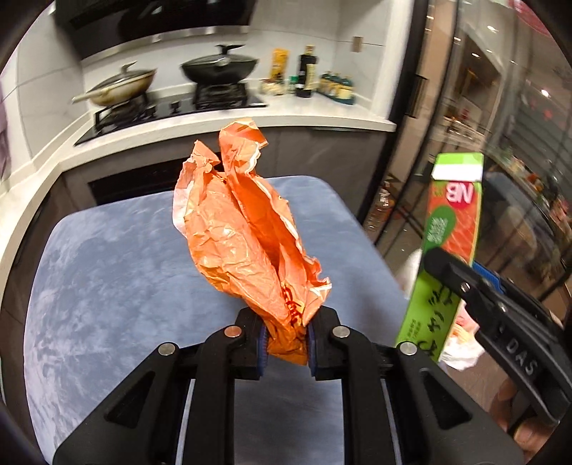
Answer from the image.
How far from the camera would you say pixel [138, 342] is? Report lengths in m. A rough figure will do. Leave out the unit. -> 0.21
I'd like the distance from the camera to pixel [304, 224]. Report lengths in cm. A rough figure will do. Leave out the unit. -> 39
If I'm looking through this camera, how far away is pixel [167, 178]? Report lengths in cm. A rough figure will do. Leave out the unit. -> 65
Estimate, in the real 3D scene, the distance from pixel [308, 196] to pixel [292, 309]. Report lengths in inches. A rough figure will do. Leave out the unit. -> 15
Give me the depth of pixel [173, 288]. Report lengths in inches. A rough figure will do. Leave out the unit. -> 11
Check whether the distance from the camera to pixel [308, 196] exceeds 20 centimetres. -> Yes
